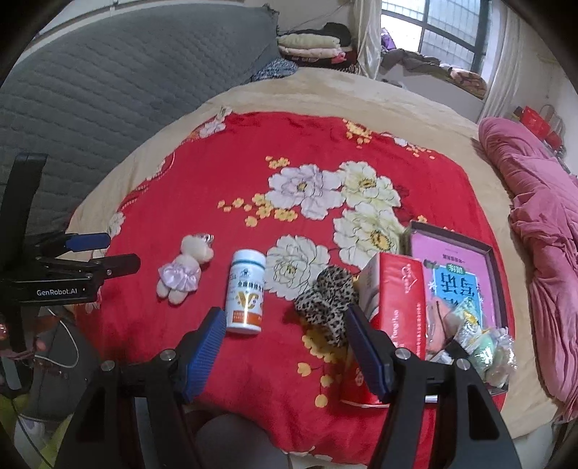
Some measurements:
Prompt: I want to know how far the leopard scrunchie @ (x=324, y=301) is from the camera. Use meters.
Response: 0.259

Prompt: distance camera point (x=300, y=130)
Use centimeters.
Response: 56.6

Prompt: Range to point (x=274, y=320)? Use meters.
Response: 0.289

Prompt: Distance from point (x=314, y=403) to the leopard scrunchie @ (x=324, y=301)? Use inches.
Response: 5.0

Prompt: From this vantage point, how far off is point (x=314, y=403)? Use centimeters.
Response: 21.8

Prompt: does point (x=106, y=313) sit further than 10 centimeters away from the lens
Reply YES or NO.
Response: YES

